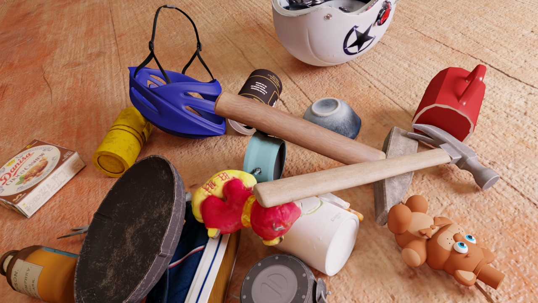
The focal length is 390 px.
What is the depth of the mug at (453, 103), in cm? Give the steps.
Edges: (481, 64), (455, 138)
Physical span across the view ~ 11.6 cm
Apparent span = sqrt((481 - 455)**2 + (138 - 64)**2) = 78 px
Depth = focal length * physical span / apparent span = 390 * 11.6 / 78 = 58.0 cm
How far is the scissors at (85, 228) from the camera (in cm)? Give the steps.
Edges: (57, 238), (192, 196)
Physical span across the view ~ 22.4 cm
Apparent span = sqrt((192 - 57)**2 + (238 - 196)**2) = 141 px
Depth = focal length * physical span / apparent span = 390 * 22.4 / 141 = 62.0 cm
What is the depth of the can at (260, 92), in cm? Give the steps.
Edges: (272, 72), (237, 131)
Physical span across the view ~ 13.2 cm
Apparent span = sqrt((272 - 237)**2 + (131 - 72)**2) = 69 px
Depth = focal length * physical span / apparent span = 390 * 13.2 / 69 = 74.6 cm
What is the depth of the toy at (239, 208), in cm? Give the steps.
Edges: (192, 208), (301, 209)
Physical span across the view ~ 12.9 cm
Apparent span = sqrt((301 - 192)**2 + (209 - 208)**2) = 109 px
Depth = focal length * physical span / apparent span = 390 * 12.9 / 109 = 46.2 cm
